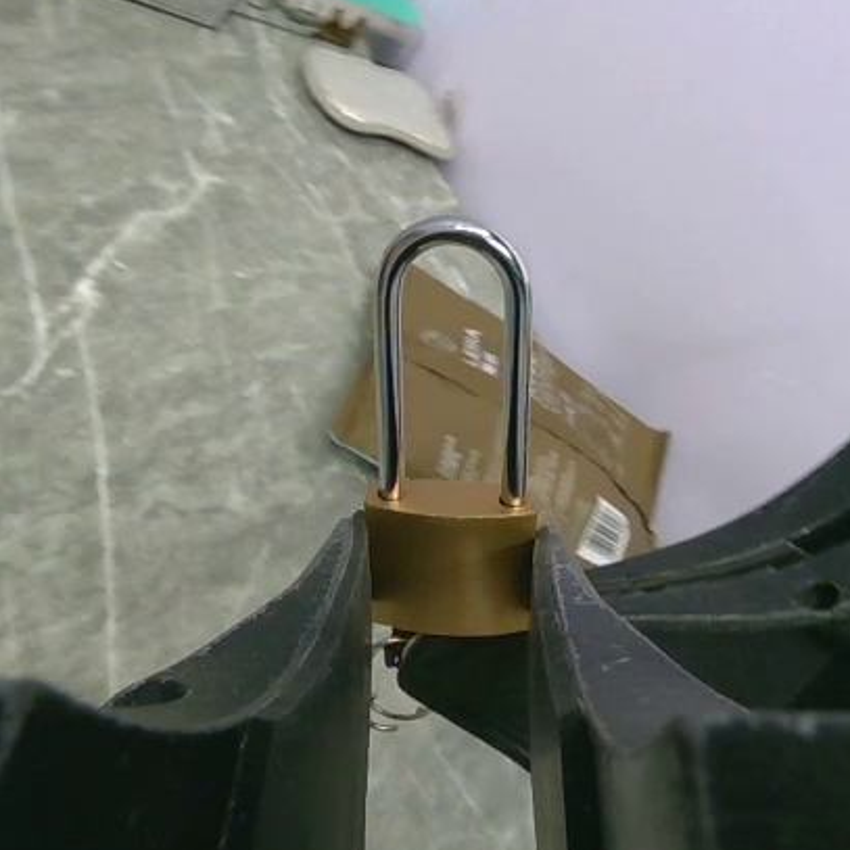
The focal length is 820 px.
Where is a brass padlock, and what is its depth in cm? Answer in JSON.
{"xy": [450, 541], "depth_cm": 13.7}
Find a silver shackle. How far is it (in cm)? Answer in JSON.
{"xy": [389, 383], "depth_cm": 14.0}
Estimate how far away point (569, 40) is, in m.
0.681
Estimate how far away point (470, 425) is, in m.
0.548
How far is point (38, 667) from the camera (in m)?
0.343
